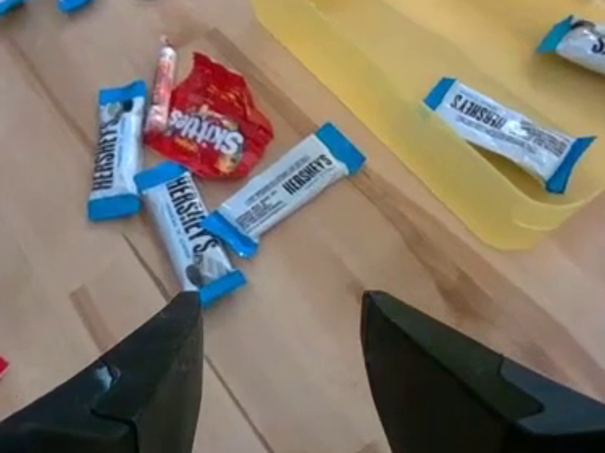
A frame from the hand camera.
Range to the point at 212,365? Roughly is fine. Roughly 10 in
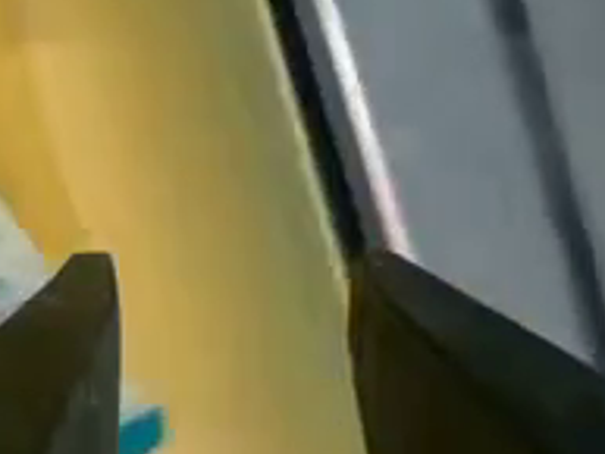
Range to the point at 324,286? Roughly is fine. Roughly 7 in
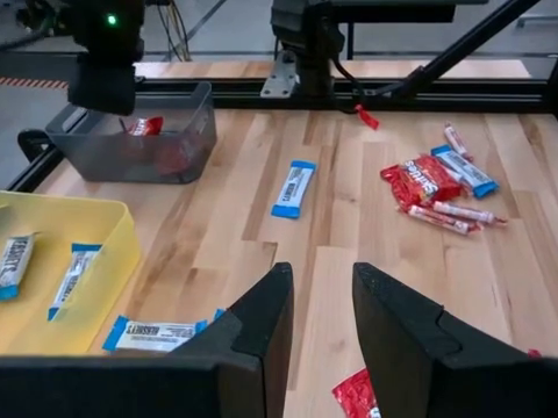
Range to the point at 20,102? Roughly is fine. Roughly 106 in
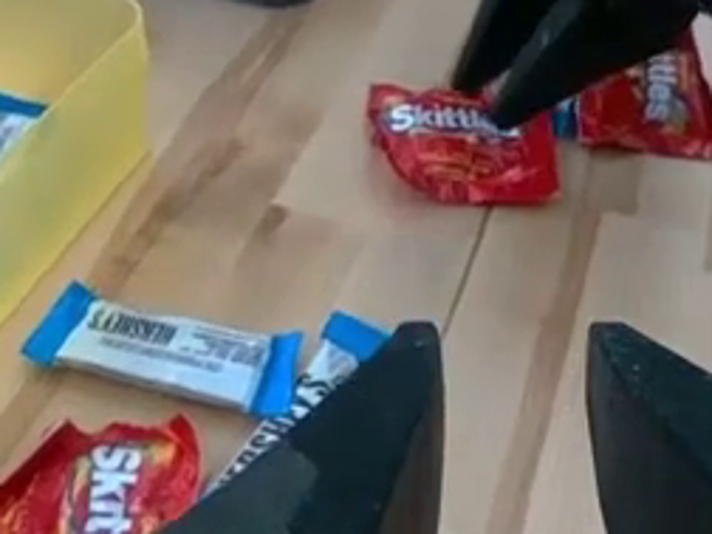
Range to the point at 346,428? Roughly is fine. Roughly 3 in
